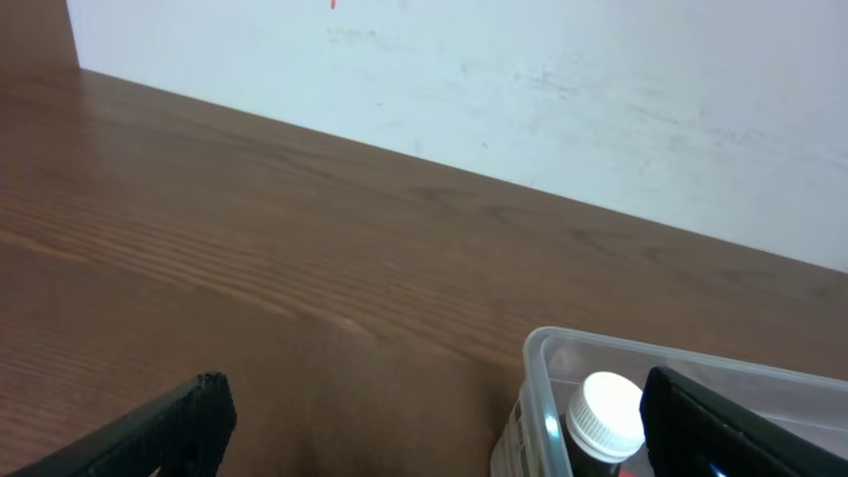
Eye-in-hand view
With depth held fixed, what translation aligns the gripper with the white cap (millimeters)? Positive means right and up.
[67, -59]
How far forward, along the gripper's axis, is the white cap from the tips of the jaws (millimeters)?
45
